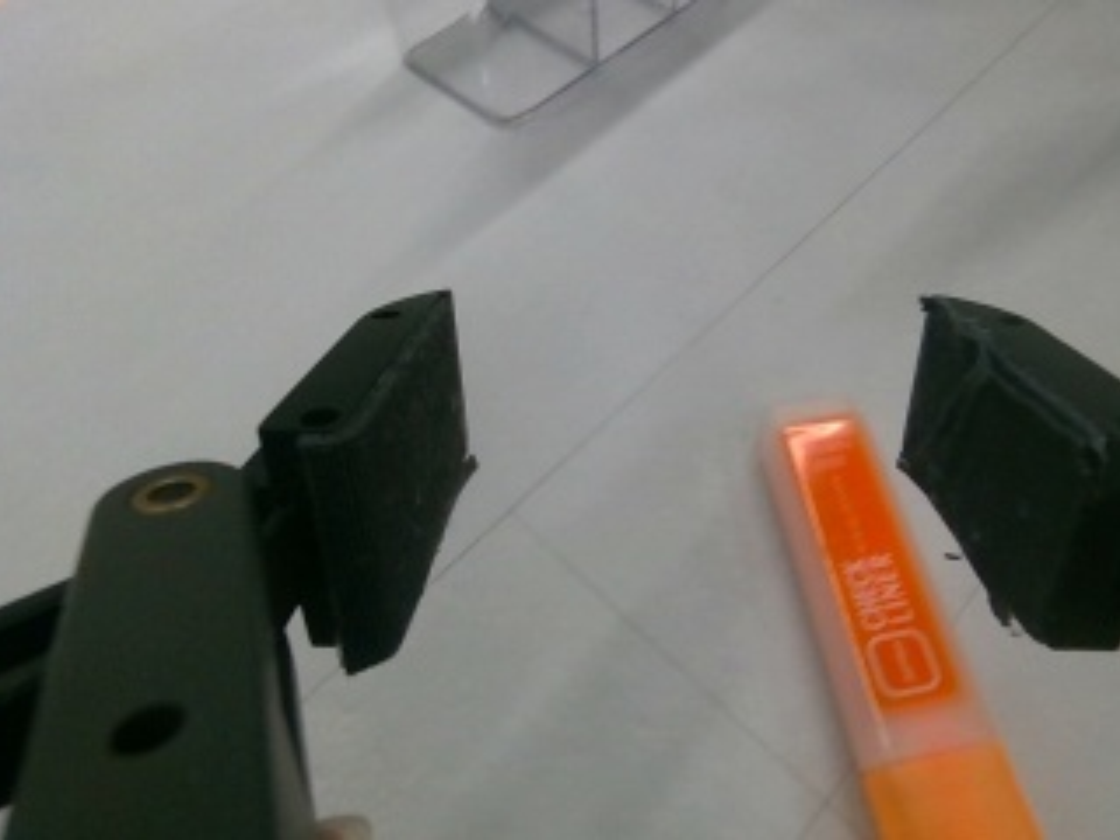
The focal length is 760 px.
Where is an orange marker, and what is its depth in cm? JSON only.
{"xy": [943, 796], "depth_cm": 13.5}
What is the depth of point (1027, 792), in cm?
15.1
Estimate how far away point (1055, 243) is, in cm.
22.4
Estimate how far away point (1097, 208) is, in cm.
23.1
